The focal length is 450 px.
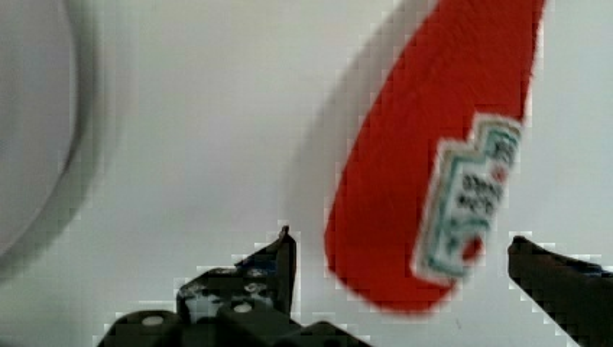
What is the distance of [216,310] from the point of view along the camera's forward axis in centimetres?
10.5

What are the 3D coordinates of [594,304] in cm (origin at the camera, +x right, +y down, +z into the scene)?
(7.6, 3.7, 12.1)

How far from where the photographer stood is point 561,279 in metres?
0.137

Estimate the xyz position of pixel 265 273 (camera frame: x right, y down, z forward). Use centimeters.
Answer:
(-1.3, 2.9, 12.4)

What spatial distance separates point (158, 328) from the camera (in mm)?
93

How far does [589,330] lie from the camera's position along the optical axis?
0.123 metres

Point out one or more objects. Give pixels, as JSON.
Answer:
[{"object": "Ketchup", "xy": [425, 166]}]

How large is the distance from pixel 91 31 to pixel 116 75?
0.085 feet

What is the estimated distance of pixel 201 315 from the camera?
0.105m

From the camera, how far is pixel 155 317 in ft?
0.318

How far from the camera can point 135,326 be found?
0.095 metres

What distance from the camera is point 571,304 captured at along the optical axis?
0.433 feet
